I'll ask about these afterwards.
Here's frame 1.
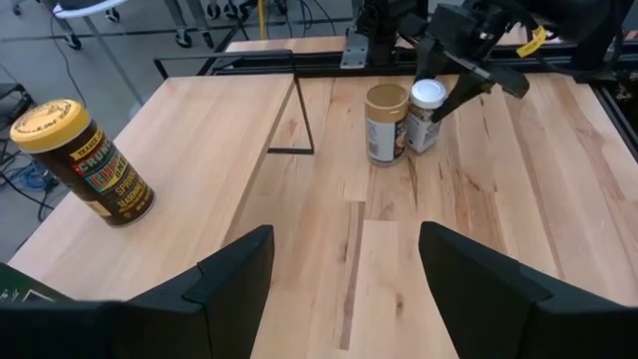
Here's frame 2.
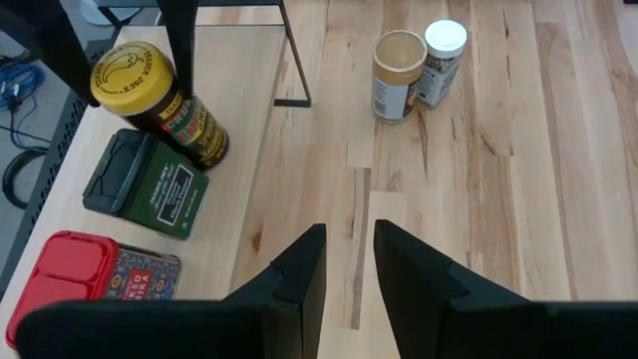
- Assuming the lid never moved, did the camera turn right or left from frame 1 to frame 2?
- Right
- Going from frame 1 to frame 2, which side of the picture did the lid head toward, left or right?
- Left
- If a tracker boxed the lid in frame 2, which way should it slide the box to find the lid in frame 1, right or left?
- Right
